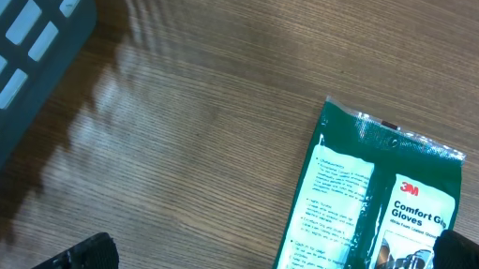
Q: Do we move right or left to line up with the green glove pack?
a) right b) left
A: a) right
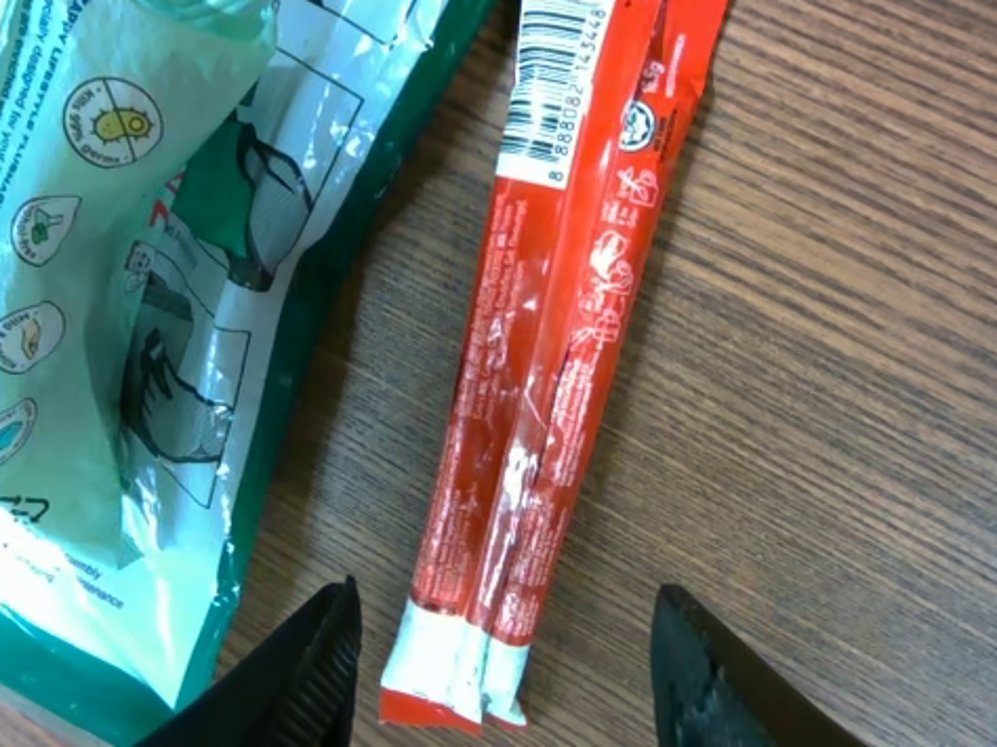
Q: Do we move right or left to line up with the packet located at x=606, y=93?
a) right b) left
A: a) right
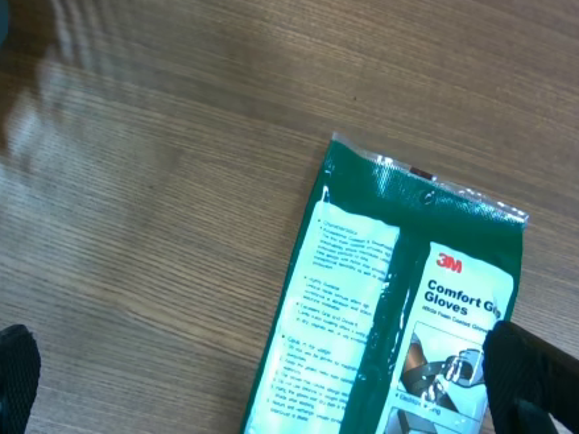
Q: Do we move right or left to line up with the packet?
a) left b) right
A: b) right
